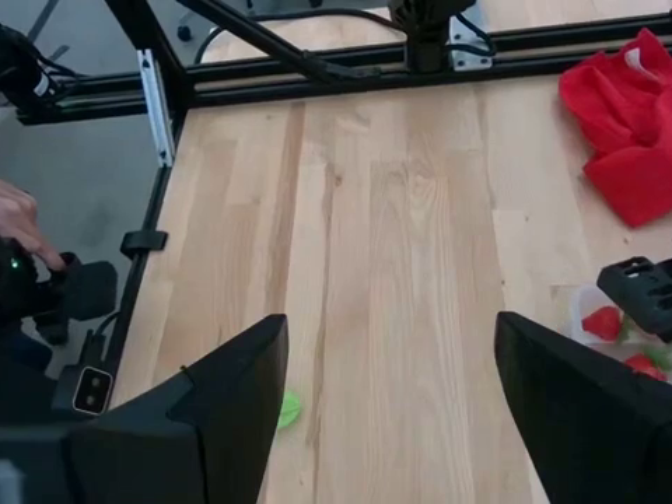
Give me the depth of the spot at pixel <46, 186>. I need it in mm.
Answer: 1779 mm
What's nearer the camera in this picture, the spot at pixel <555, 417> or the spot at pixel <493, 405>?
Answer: The spot at pixel <555, 417>
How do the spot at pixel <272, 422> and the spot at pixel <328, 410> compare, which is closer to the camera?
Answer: The spot at pixel <272, 422>
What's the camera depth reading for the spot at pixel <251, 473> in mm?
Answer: 79 mm
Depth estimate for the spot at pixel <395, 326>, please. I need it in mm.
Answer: 470 mm
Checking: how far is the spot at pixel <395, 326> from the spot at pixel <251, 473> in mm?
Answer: 400 mm
